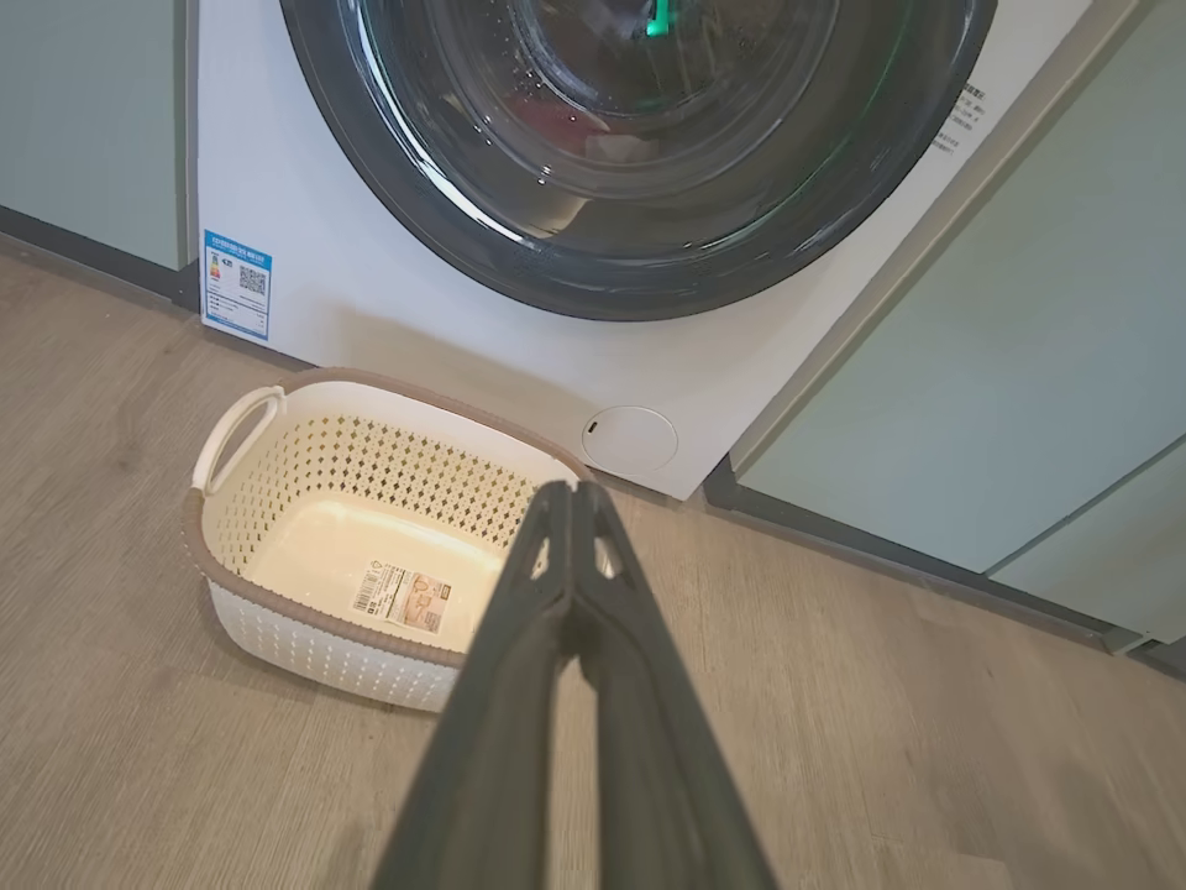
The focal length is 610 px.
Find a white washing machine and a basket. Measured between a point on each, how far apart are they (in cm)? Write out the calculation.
White washing machine: at (562, 202), depth ~ 53.3 cm
Basket: at (353, 517), depth ~ 61.5 cm
Gap in the image plane ~ 35.9 cm
Depth gap = 61.5 - 53.3 = 8.2 cm
Straight-line distance = sqrt(gap in the image plane**2 + depth gap**2) = sqrt(35.9**2 + 8.2**2) = 36.8 cm
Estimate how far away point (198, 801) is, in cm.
41.2
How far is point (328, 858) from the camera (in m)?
0.420
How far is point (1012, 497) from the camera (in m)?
0.759
